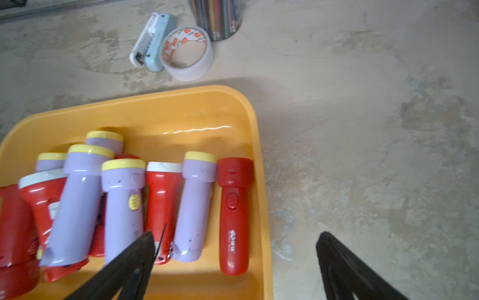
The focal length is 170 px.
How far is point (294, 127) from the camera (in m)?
0.248
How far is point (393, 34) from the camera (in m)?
0.260
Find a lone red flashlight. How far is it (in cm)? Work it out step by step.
Pixel: (234, 215)
Edges: (220, 216), (249, 216)
Size in pixels = 249 - 220 = 29 px
Real size ≈ 3.4 cm
Distance from the camera = focal length * real size / size in pixels = 170 * 3.4 / 29 = 19.9 cm
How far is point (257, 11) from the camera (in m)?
0.313
